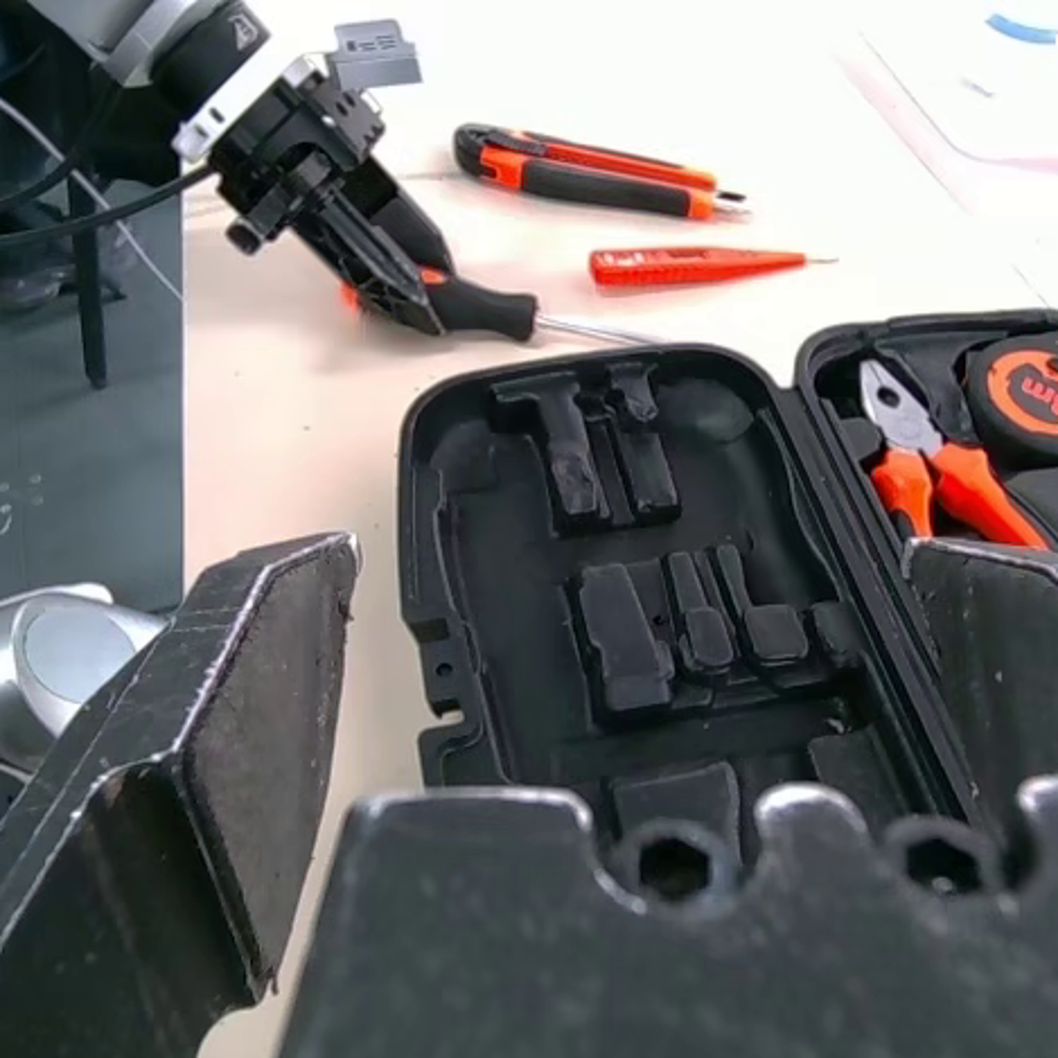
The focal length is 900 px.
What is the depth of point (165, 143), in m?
0.38
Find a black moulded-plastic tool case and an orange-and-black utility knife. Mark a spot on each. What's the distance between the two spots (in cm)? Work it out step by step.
Black moulded-plastic tool case: pixel (668, 621), depth: about 28.3 cm
Orange-and-black utility knife: pixel (529, 163), depth: about 44.8 cm
Gap across the image: about 22.0 cm
Depth gap = 44.8 - 28.3 = 16.5 cm
Distance = sqrt(gap across the image^2 + depth gap^2) = sqrt(22.0^2 + 16.5^2) = 27.5 cm
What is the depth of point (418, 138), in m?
0.49
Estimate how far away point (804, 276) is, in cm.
42.9
